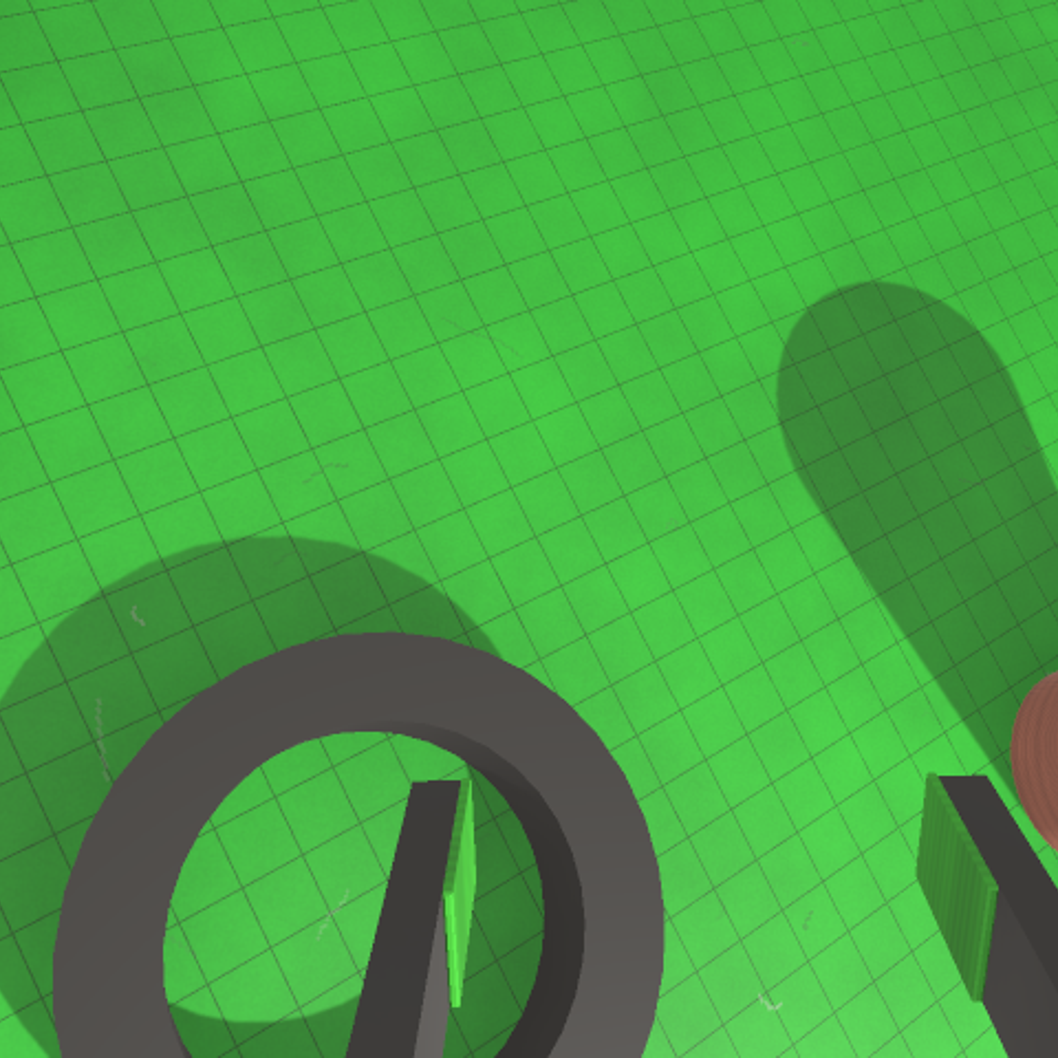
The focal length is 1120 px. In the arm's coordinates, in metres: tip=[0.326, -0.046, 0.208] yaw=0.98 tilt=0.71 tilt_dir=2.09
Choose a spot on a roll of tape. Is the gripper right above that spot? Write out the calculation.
Roll of tape: at (411, 699)
Going straight down, the gripper lands at: (388, 833)
Error right in the image ≈ -0.002 m
Error up in the image ≈ 0.024 m
Image right, in the arm's axes = (cos(yaw), sin(yaw)) = (cos(0.98), sin(0.98)) = (0.557, 0.830)
Image up, in the arm's axes = (-sin(yaw), cos(yaw)) = (-0.830, 0.557)
Move = error right × image right + error up × image up = -0.002 × (0.557, 0.830) + 0.024 × (-0.830, 0.557) = (-0.021, 0.012) m
New position = tip + move = (0.326, -0.046) + (-0.021, 0.012) = (0.305, -0.034) m
Length of the move = √((-0.021)² + 0.012²) = 0.024 m
Lined up (within 0.02 m)? 0.024 ≥ 0.02, so no
